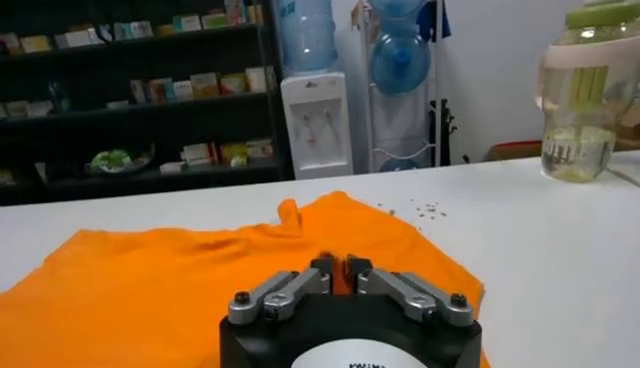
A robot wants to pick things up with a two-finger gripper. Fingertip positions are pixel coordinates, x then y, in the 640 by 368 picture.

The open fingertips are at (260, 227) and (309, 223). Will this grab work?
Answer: No

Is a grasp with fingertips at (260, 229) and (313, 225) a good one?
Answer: No

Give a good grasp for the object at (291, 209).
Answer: [[264, 218], [314, 213]]

